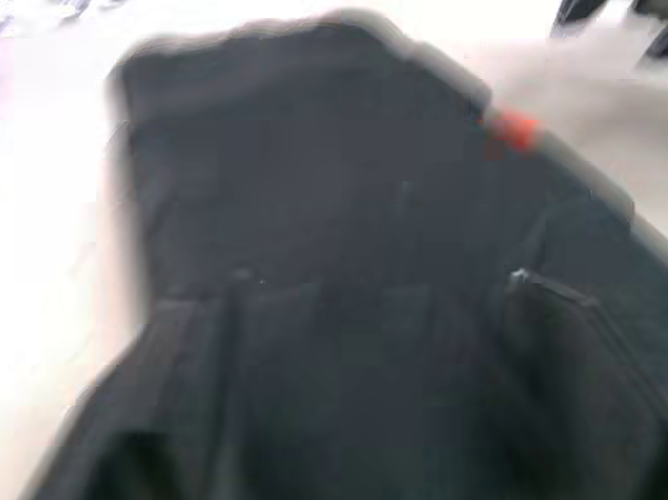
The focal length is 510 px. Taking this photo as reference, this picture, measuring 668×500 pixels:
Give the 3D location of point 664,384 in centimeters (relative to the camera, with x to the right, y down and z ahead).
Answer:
(4.4, 1.8, 6.5)

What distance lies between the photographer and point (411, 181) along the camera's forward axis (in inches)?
6.76

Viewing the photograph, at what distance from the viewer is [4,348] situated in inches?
6.57

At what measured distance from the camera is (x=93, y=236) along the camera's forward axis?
209 millimetres

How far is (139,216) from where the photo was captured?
6.63 inches

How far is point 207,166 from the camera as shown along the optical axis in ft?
0.58

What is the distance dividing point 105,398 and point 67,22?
44.4 cm

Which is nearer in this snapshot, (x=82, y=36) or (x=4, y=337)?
(x=4, y=337)

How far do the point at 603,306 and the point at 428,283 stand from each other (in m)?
0.06

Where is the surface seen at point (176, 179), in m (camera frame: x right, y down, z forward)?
(-0.053, -0.024, 0.173)

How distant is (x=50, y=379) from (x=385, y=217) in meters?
0.12

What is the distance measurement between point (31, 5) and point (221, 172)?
1.229 ft

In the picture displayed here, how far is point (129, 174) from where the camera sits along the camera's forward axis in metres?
0.18

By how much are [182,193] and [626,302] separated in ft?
0.44

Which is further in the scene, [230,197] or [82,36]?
[82,36]

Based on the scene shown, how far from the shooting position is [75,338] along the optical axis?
0.17 m

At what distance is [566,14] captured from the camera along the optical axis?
0.828 ft

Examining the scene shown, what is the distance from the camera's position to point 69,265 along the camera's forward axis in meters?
0.20

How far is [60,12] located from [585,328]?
18.88 inches

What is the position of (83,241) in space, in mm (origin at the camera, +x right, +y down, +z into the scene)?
(-103, -3, 207)
